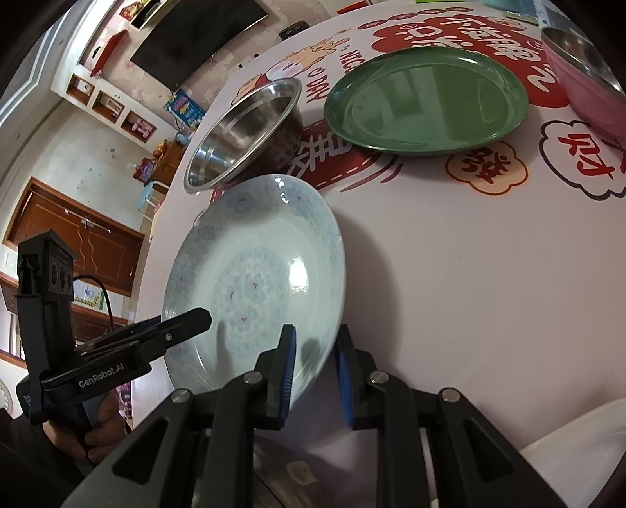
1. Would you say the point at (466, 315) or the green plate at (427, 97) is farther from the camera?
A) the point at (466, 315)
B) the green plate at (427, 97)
B) the green plate at (427, 97)
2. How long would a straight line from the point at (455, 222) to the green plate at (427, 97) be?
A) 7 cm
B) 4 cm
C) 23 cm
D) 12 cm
D) 12 cm
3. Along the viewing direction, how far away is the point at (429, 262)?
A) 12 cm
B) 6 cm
A) 12 cm
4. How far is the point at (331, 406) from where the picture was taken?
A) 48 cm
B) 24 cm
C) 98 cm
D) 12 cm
D) 12 cm
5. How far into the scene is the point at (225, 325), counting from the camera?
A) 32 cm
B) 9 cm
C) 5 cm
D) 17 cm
D) 17 cm
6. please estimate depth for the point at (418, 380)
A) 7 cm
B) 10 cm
B) 10 cm
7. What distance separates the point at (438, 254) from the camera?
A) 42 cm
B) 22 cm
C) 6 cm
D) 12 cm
D) 12 cm
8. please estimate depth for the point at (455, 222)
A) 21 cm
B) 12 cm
B) 12 cm
